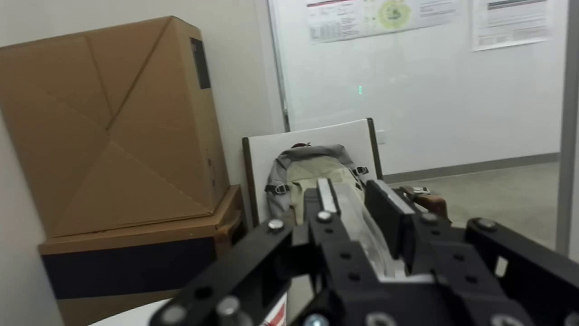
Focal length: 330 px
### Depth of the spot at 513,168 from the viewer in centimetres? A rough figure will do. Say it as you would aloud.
Two hundred ninety-five centimetres

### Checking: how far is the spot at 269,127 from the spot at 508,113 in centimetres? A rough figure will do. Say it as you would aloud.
Two hundred forty centimetres

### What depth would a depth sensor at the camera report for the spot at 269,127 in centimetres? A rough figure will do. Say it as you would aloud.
One hundred twenty-two centimetres

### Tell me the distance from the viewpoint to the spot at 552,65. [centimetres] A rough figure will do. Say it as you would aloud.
Two hundred sixty-two centimetres

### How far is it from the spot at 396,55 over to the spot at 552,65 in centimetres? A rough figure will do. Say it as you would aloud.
One hundred twenty-five centimetres

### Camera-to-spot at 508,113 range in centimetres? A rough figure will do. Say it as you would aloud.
Two hundred seventy-one centimetres

